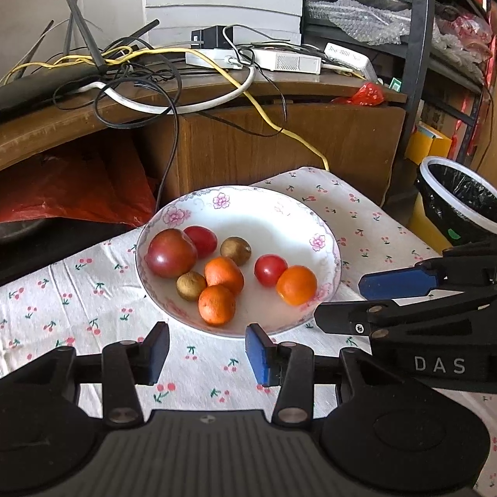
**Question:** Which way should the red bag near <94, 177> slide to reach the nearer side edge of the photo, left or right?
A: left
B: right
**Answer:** A

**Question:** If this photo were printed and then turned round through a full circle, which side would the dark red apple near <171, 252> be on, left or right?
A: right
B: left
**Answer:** B

